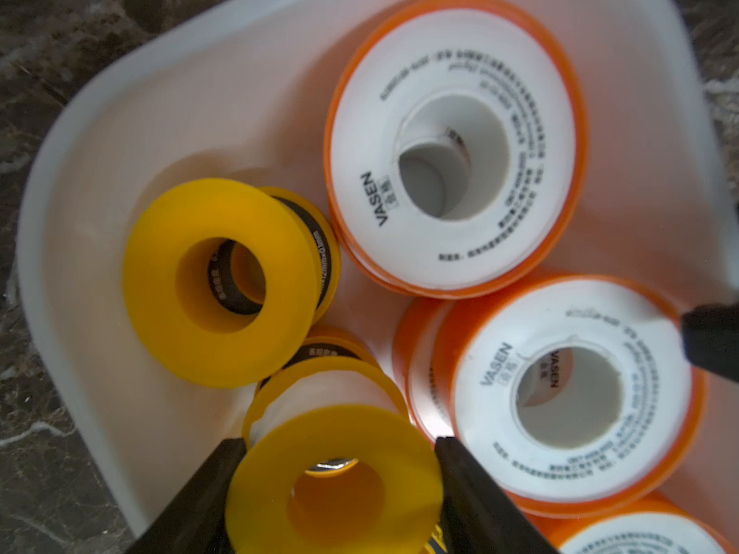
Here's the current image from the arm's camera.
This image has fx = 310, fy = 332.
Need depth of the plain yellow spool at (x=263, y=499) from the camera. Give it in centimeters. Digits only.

7.2

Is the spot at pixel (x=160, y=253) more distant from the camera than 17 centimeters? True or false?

false

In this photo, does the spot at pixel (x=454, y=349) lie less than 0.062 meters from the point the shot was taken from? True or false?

false

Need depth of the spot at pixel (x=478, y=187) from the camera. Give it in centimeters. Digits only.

9.8

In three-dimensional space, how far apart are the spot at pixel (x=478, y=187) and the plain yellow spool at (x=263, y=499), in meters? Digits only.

0.098

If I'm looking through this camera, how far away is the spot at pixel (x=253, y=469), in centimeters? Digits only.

7.1

